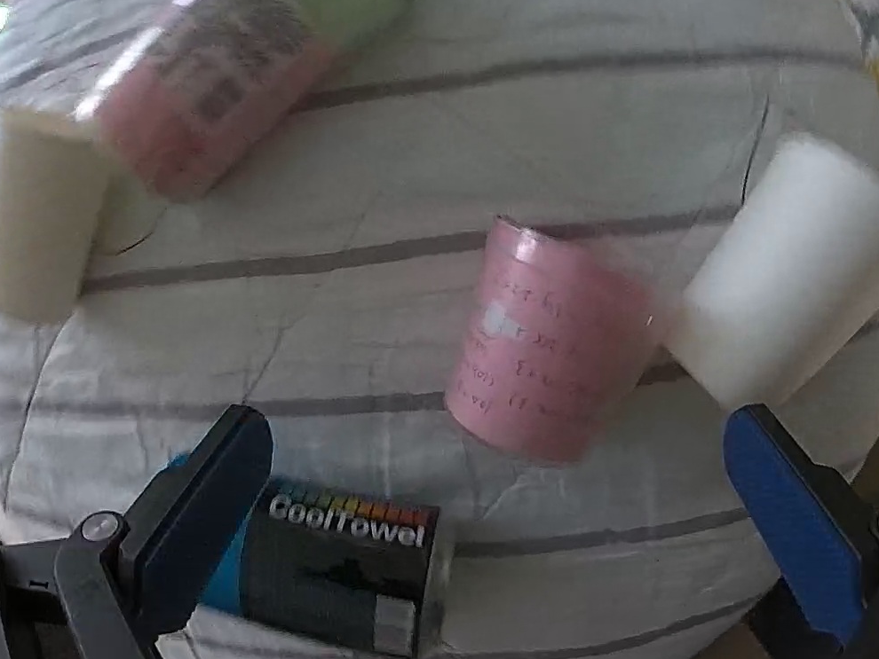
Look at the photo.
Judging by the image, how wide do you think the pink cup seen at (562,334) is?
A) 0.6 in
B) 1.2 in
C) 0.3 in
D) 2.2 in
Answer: D)
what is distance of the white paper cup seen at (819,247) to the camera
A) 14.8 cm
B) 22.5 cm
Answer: A)
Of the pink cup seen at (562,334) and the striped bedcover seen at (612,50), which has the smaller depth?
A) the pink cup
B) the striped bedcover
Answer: A)
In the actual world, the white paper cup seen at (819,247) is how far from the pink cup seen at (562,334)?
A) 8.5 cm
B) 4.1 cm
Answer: A)
